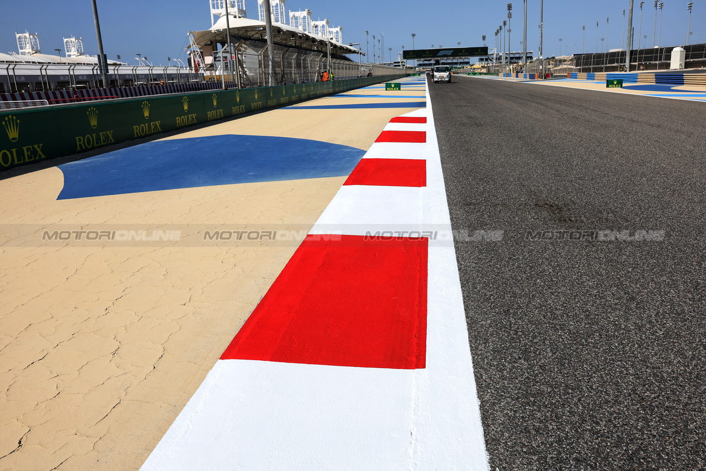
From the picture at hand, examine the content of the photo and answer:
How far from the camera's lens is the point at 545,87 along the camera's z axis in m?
32.0

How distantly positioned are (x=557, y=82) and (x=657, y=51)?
41035mm

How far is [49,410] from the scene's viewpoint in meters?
2.23

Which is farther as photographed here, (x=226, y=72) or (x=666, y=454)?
(x=226, y=72)

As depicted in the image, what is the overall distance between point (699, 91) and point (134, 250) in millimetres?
26530

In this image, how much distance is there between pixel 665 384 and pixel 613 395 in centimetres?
27

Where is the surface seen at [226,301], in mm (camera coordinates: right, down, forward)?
(-852, 443, 3227)

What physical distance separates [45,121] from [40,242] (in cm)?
614

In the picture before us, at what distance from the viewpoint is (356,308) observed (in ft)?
9.76

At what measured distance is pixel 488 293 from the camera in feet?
10.1

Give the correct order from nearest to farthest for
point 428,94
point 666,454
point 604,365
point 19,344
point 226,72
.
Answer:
point 666,454 → point 604,365 → point 19,344 → point 428,94 → point 226,72

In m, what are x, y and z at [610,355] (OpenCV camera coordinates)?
(1.25, 0.58, 2.33)

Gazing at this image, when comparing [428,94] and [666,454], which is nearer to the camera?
[666,454]

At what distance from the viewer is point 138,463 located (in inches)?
74.3

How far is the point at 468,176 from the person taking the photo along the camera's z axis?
647 centimetres

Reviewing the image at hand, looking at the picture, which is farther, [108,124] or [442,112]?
[442,112]

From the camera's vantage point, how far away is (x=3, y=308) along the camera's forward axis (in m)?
3.27

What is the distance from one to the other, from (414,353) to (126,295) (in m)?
2.14

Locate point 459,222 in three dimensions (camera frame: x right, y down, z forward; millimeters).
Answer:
(1006, -123, 4543)

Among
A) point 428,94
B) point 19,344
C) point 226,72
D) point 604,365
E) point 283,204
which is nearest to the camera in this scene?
point 604,365

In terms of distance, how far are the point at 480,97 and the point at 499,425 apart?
23411 mm

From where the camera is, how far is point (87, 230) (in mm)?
4922

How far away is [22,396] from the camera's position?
2.34 meters
